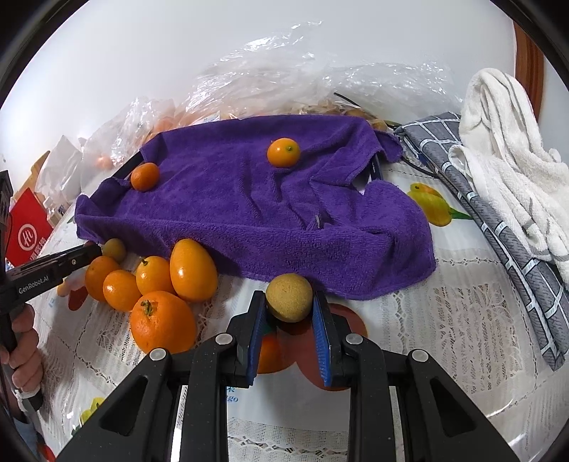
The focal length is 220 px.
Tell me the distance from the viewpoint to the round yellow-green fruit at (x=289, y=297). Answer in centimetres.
I'd estimate 10.9 centimetres.
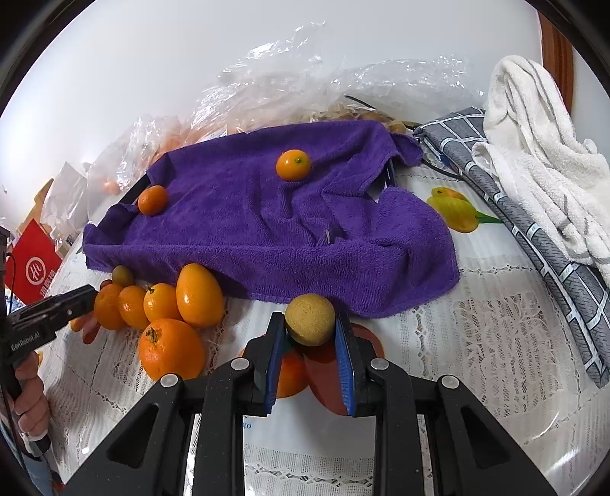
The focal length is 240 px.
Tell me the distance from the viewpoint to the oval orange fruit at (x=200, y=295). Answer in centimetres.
I'd estimate 12.5 centimetres.
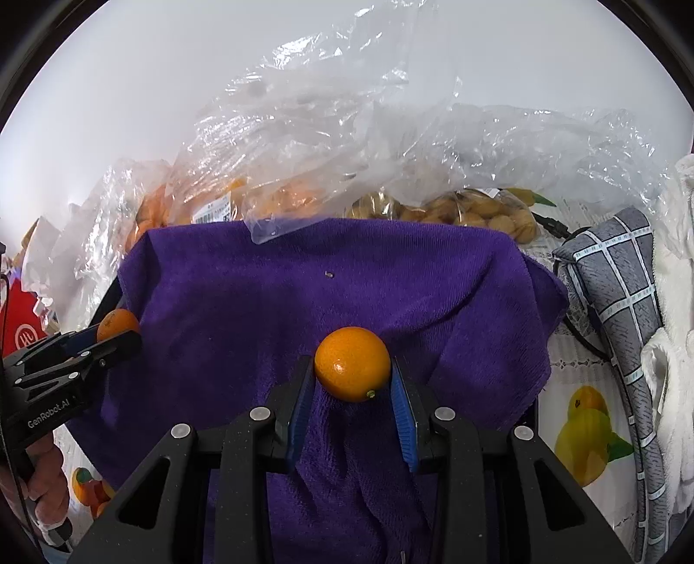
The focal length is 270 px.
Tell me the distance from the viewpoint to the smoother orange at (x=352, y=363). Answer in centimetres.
I'd estimate 10.4 centimetres.
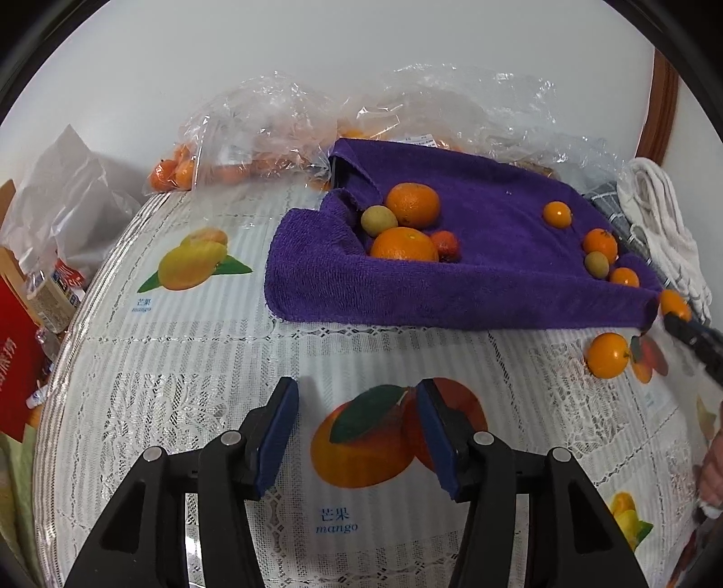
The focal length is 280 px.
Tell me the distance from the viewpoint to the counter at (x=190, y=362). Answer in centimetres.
I'd estimate 12.6 centimetres.
